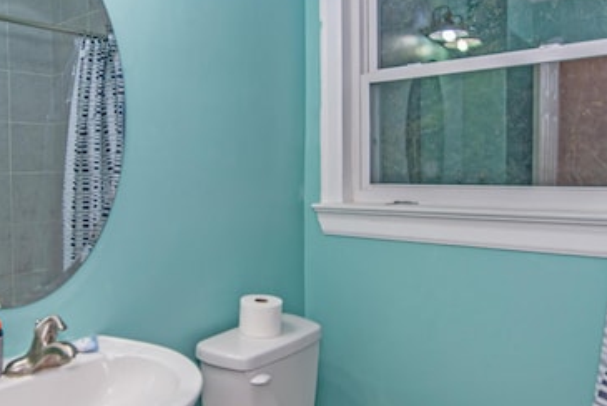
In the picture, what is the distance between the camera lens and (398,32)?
1.87 m

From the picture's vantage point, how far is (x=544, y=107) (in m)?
1.64

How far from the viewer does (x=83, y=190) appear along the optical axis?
1247 mm

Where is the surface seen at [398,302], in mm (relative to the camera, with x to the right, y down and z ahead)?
(298, 319, 1800)

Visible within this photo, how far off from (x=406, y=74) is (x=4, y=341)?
1.43 metres

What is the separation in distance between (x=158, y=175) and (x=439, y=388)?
1.09 m

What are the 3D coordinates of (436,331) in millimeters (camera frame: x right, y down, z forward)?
(402, 397, 1740)

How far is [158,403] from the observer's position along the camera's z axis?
1.04 m

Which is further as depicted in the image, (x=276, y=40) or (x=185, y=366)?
(x=276, y=40)

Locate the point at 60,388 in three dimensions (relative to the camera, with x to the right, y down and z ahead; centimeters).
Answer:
(-53, 40, 111)

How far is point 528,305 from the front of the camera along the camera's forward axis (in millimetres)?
1600

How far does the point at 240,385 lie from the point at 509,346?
782 millimetres

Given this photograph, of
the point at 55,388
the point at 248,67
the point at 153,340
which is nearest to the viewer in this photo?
the point at 55,388

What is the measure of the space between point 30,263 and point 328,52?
3.97 ft

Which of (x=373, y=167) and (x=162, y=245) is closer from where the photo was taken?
(x=162, y=245)

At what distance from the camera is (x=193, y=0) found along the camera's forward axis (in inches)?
58.7

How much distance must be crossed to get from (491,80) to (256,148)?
29.8 inches

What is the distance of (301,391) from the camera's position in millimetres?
1655

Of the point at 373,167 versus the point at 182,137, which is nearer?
the point at 182,137

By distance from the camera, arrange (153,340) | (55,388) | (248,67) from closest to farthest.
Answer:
1. (55,388)
2. (153,340)
3. (248,67)

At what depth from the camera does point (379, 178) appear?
1.94m

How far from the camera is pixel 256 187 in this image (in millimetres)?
1754

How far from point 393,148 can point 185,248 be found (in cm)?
83
